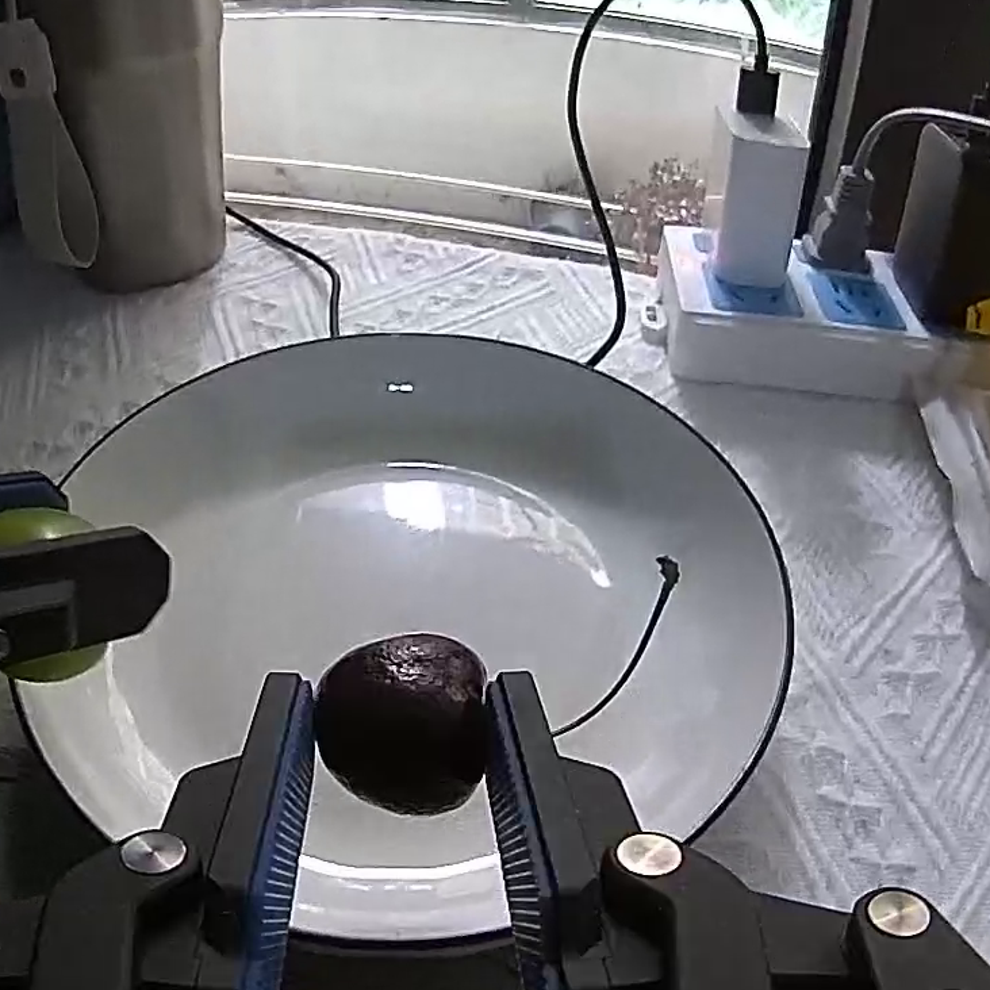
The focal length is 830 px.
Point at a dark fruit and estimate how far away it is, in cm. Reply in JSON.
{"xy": [403, 731], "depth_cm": 11.4}
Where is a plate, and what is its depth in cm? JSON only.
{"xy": [336, 492], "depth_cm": 23.3}
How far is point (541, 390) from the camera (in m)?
0.236
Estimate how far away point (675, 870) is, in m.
0.075
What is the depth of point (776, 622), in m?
0.165
